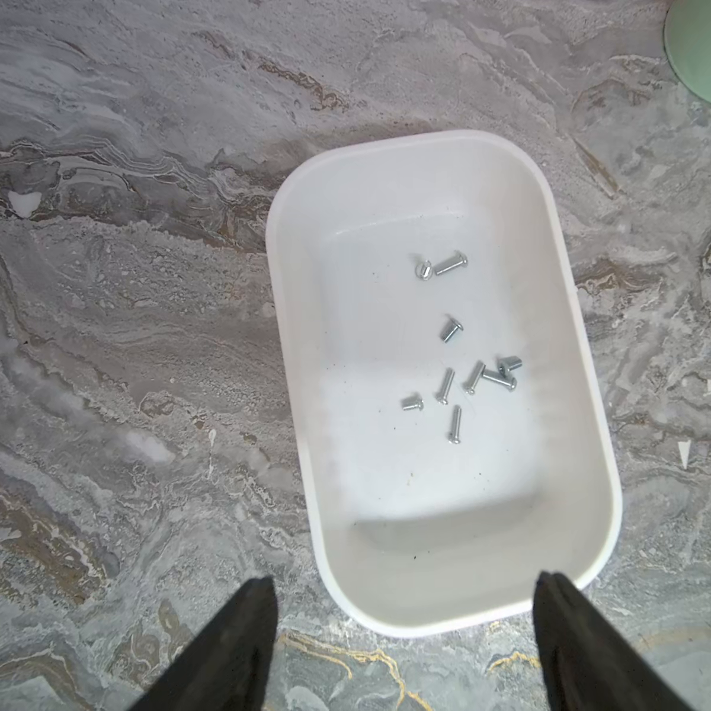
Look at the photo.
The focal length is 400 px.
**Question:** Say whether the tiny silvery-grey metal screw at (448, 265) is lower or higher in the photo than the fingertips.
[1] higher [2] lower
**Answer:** 1

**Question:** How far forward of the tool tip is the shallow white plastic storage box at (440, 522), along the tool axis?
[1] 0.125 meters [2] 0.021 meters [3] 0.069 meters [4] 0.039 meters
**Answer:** 1

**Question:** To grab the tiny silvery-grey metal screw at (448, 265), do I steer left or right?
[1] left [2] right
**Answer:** 2

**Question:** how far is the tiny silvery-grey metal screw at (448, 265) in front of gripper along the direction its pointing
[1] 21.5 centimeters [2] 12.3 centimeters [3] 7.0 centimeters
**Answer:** 1

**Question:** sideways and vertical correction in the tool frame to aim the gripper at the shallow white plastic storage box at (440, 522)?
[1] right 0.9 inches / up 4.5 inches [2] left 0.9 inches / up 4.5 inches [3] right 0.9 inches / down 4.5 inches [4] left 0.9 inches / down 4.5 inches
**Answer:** 3

